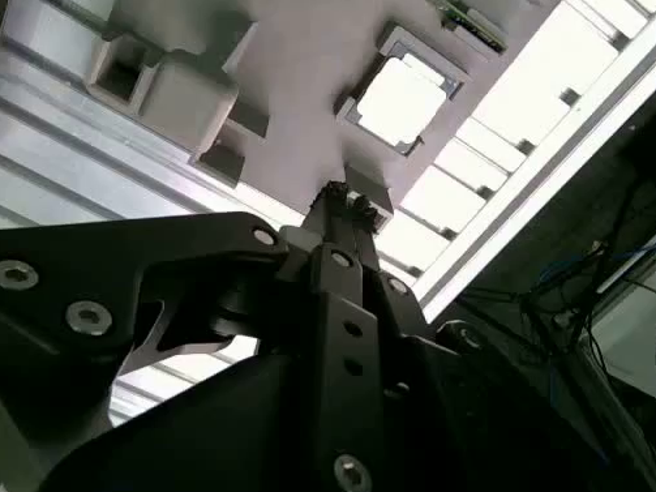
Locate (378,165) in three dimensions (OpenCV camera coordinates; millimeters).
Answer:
(34, -54, 352)

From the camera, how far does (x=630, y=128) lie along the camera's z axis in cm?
124.3

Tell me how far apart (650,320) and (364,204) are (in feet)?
4.681

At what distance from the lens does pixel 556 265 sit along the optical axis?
143.0 centimetres

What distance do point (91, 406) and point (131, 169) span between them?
31.0 cm

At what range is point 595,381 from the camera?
115.8 cm

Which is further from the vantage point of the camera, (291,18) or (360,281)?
(291,18)

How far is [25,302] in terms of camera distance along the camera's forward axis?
69mm

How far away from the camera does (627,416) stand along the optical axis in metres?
1.141

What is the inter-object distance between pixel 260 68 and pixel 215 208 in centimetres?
10.6

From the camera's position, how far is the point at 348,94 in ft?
1.072

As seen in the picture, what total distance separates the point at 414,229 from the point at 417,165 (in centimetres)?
5.4

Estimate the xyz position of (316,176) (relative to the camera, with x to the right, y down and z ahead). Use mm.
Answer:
(-8, -47, 355)

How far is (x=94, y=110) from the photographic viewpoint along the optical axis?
332mm

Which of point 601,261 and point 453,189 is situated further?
point 601,261

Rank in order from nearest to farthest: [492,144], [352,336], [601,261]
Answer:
[352,336] < [492,144] < [601,261]

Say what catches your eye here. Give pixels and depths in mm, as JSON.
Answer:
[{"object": "cpu", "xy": [401, 98], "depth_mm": 315}]

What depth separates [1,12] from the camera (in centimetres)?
28.4
